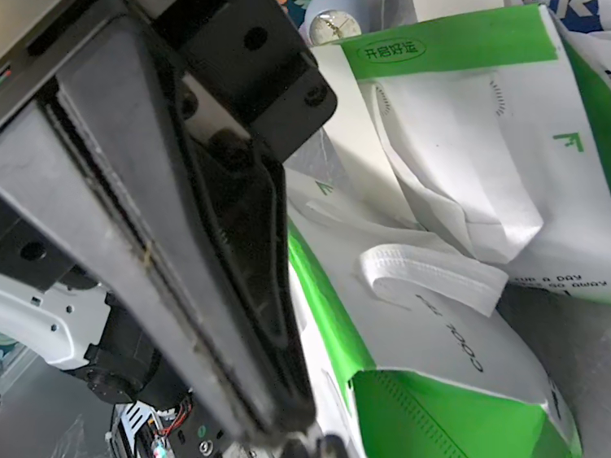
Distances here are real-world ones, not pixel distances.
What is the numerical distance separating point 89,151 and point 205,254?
0.112 feet

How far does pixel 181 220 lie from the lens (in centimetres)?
10.0

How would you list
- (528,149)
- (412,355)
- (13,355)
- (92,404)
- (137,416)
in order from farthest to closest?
(13,355) → (92,404) → (137,416) → (528,149) → (412,355)

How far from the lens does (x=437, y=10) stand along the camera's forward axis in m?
0.403

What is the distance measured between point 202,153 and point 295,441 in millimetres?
75

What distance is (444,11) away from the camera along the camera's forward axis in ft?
1.315

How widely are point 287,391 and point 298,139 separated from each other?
8.0 cm

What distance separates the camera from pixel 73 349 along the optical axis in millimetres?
496

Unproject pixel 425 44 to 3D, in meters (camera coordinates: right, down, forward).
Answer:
(0.066, -0.095, 0.289)

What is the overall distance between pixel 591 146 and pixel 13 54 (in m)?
0.276

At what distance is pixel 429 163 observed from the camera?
0.348 m

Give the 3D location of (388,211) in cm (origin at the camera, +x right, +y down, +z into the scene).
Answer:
(6.1, -1.5, 40.5)

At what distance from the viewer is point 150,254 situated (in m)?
0.101

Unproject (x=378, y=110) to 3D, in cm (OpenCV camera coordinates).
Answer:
(4.6, -7.1, 33.9)

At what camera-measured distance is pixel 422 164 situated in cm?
35.2

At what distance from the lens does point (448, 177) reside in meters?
0.345

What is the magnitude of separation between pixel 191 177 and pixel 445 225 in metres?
0.299

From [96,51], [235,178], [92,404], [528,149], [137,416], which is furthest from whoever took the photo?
[92,404]

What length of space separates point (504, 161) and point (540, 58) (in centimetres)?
6.2

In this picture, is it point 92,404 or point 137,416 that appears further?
point 92,404

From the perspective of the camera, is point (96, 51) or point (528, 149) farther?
point (528, 149)

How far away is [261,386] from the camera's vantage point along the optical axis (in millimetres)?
99

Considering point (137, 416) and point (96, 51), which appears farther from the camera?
point (137, 416)
